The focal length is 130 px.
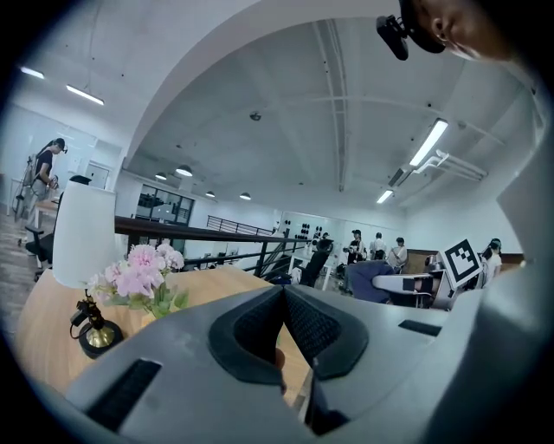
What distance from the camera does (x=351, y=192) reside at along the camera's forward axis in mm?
4798

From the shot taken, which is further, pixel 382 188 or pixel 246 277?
pixel 382 188

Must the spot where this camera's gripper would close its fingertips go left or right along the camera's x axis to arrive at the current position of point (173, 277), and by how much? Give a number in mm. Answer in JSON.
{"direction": "left", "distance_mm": 575}

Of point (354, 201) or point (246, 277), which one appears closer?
point (246, 277)

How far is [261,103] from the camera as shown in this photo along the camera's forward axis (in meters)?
1.99

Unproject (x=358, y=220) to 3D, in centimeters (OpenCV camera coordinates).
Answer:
(310.4, -0.8, 462.4)

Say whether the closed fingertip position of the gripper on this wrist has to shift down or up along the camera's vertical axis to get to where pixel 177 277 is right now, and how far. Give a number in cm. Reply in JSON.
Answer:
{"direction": "down", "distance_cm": 25.7}

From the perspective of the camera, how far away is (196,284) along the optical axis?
58.5cm

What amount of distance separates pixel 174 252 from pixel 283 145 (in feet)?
11.91

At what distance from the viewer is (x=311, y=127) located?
2.39 m

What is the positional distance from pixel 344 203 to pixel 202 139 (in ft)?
17.80

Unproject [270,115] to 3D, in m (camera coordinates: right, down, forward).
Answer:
(-0.169, -2.171, 2.278)

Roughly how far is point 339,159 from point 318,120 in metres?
1.31

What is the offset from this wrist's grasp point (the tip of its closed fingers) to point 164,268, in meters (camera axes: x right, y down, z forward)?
(-0.204, 0.028, 0.065)

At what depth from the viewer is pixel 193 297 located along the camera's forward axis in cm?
47.4

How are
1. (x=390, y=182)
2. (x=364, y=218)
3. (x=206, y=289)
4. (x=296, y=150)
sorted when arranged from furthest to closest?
1. (x=364, y=218)
2. (x=296, y=150)
3. (x=390, y=182)
4. (x=206, y=289)

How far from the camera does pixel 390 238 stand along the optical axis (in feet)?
13.58

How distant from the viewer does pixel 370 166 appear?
296.8cm

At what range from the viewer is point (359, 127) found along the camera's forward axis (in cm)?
194.6

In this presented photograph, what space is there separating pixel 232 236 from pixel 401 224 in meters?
5.92

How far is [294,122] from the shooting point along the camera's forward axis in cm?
237.4

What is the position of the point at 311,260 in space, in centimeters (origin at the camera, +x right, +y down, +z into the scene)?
(35.5, 43.4, 137.6)

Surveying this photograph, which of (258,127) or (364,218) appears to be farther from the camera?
(364,218)

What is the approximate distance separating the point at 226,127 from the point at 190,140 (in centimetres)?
151.9

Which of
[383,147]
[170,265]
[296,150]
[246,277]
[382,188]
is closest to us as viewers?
[170,265]

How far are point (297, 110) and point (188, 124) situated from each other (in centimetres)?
280.7

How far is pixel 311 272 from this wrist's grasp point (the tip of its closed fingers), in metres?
1.47
